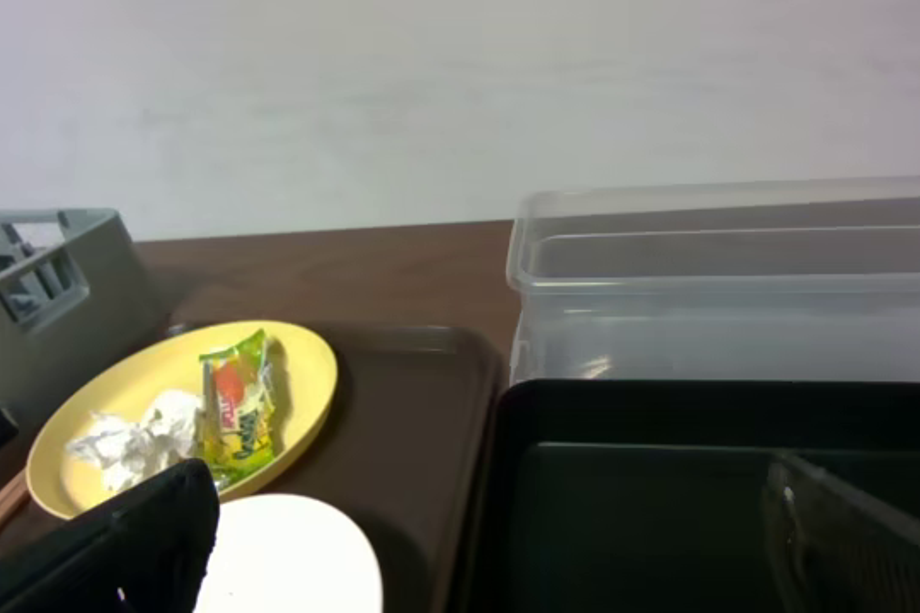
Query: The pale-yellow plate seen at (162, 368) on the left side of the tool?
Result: Yes
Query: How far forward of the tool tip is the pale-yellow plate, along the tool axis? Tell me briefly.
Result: Roughly 0.277 m.
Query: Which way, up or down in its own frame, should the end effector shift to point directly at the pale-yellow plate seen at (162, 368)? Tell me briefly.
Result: It's down in the gripper's frame.
